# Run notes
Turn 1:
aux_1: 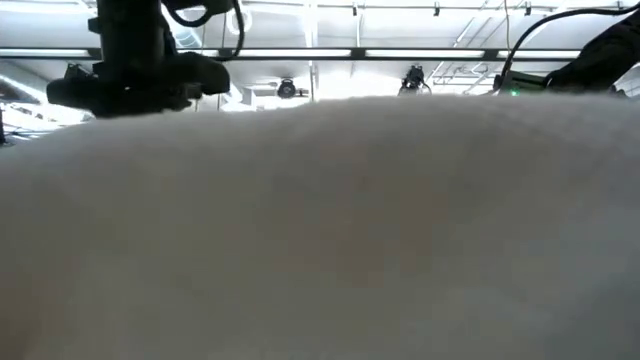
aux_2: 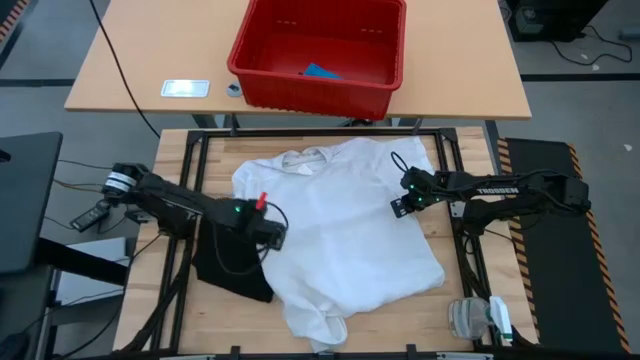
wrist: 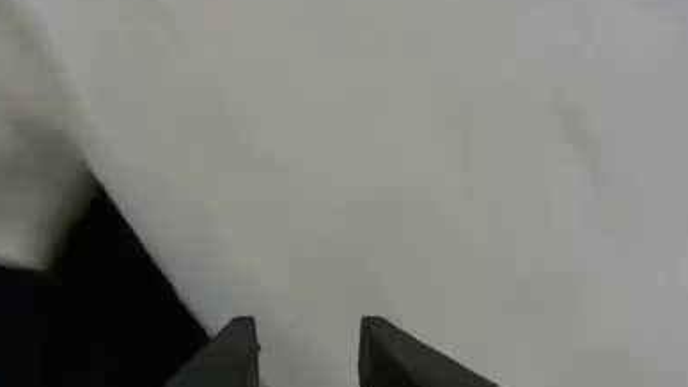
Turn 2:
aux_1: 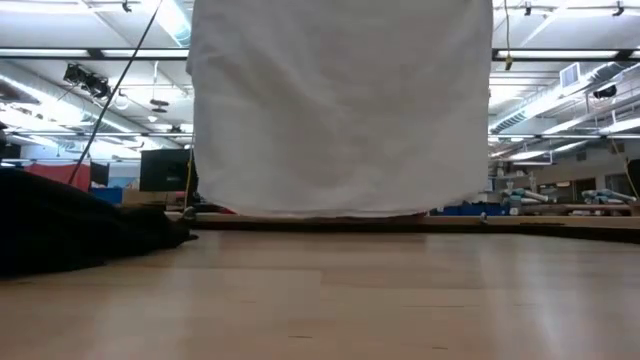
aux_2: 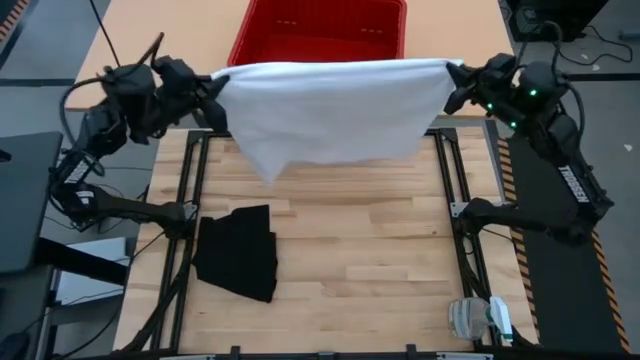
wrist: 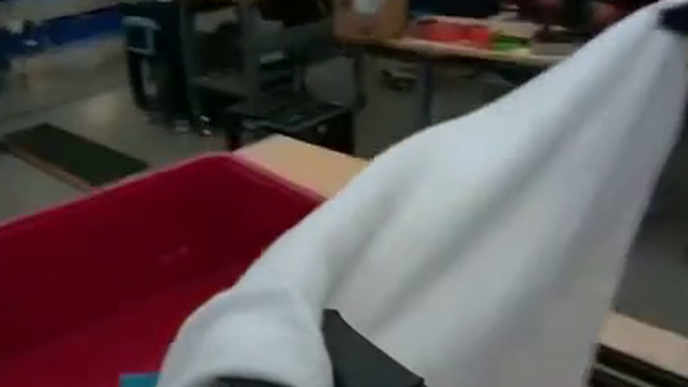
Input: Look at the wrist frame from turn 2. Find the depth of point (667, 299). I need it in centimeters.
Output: 254.2 centimeters
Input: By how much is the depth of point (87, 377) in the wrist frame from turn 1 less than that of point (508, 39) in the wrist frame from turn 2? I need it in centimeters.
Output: 327.2 centimeters
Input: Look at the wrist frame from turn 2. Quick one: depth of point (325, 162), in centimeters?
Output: 150.7 centimeters
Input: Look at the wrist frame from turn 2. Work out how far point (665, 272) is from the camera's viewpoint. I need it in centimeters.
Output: 272.1 centimeters
